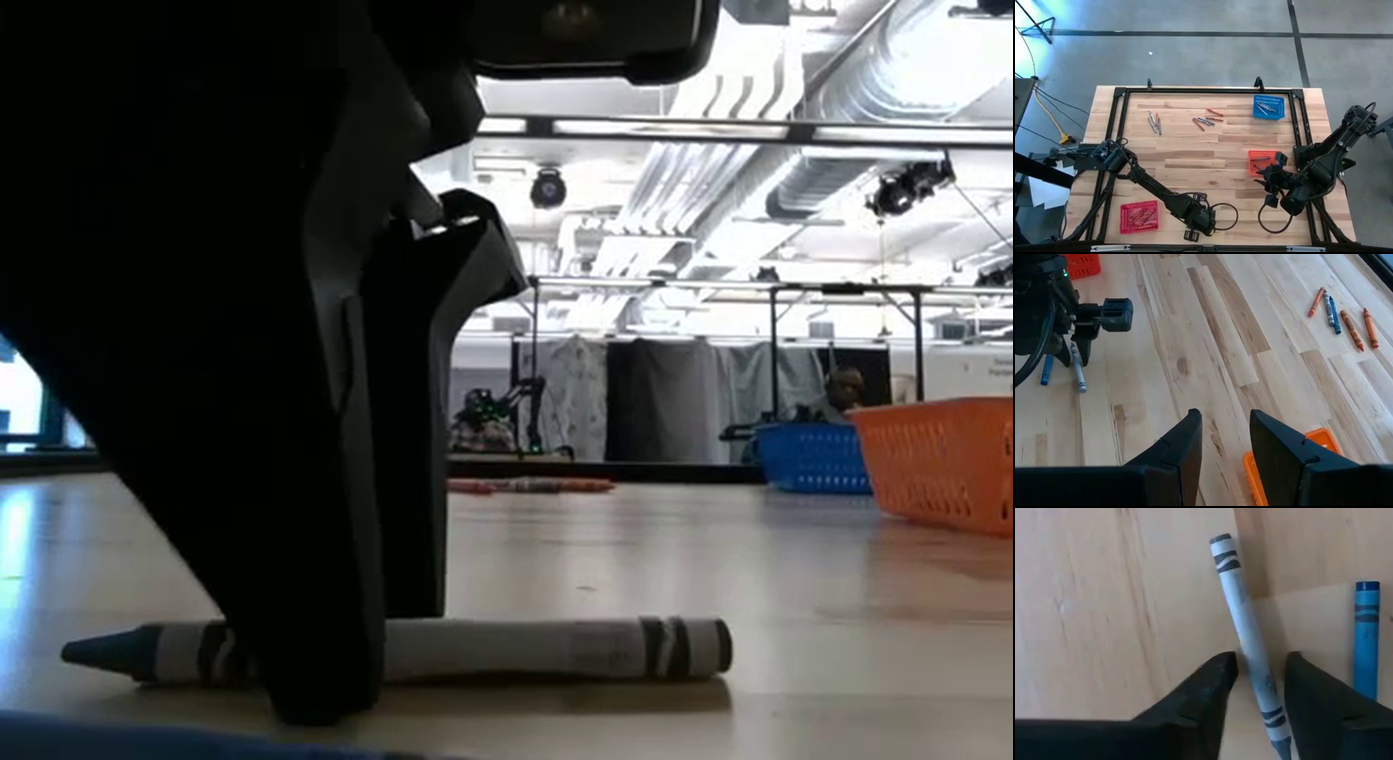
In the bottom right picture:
Which way, up or down in the wrist camera picture, should the jaws move so they point straight at the grey crayon at (1245, 629)?
(1) down
(2) up

(2) up

Determine how far the end effector tips are from the blue crayon at (1367, 637).
(1) 0.043 m
(2) 0.083 m

(1) 0.043 m

Sideways, where's the grey crayon at (1245, 629) compared to the fingertips, in meters?

0.006 m left

